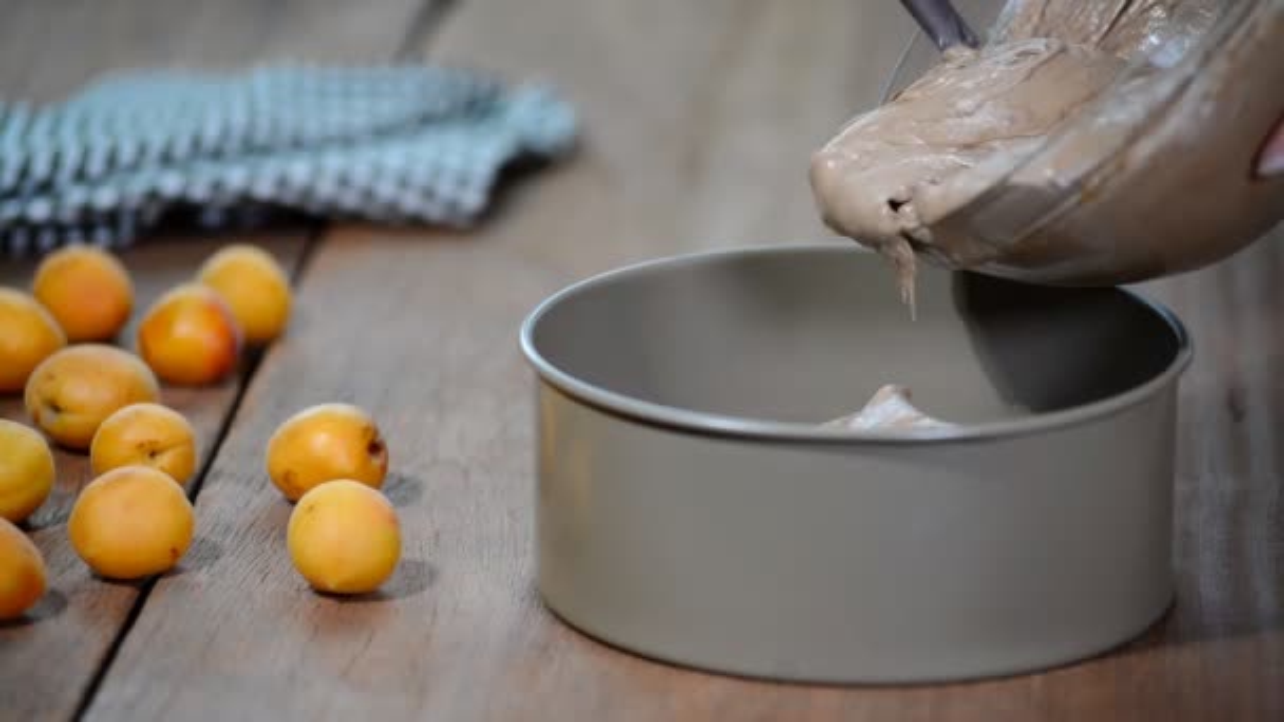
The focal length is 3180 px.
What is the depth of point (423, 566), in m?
1.06
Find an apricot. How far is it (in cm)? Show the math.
Location: (85, 391)
Edges: (28, 412), (146, 368)
Apparent span = sqrt((146 - 28)^2 + (412 - 368)^2) = 126 px
True span ≈ 4.6 cm
Distance = focal length * true span / apparent span = 3180 * 4.6 / 126 = 116.1 cm
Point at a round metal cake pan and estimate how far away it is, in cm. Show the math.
Location: (852, 511)
Edges: (541, 448), (1168, 486)
Apparent span = sqrt((1168 - 541)^2 + (486 - 448)^2) = 628 px
True span ≈ 19.0 cm
Distance = focal length * true span / apparent span = 3180 * 19.0 / 628 = 96.2 cm
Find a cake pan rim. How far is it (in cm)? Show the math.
Location: (822, 433)
Edges: (524, 351), (1171, 383)
Apparent span = sqrt((1171 - 524)^2 + (383 - 351)^2) = 648 px
True span ≈ 19.2 cm
Distance = focal length * true span / apparent span = 3180 * 19.2 / 648 = 94.2 cm
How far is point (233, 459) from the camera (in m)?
1.17
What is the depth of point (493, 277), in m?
1.42
